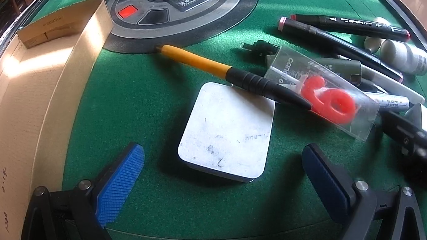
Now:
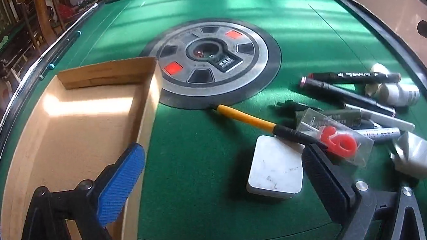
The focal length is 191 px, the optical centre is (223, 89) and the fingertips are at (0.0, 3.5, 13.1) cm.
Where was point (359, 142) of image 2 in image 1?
[359, 104]
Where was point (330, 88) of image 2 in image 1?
[318, 33]
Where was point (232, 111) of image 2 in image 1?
[179, 52]
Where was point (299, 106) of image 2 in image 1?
[273, 48]
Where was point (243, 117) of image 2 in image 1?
[191, 59]
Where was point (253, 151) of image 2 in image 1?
[193, 104]
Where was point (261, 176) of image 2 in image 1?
[198, 144]
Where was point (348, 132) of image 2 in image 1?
[343, 88]
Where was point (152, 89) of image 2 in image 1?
[89, 32]
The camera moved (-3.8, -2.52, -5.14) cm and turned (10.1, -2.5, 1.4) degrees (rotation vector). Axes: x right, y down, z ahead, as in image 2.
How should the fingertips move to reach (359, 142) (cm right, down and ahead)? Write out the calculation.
Same point in image 1: (359, 104)
Lens distortion: too large to triangulate
Depth ~ 14.8 cm
Right of the camera ~ 13.5 cm
Down from the camera ~ 5.3 cm
Offset = (right, down, depth) - fingertips = (13.5, 5.3, 14.8) - (0.0, 3.5, 13.1) = (13.5, 1.8, 1.7) cm
Between the fingers? no
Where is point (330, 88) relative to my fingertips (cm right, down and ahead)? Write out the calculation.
Same point in image 1: (318, 33)
Lens distortion: too large to triangulate
Depth ~ 20.8 cm
Right of the camera ~ 13.1 cm
Down from the camera ~ -0.2 cm
Offset = (right, down, depth) - fingertips = (13.1, -0.2, 20.8) - (0.0, 3.5, 13.1) = (13.1, -3.7, 7.7) cm
Between the fingers? no
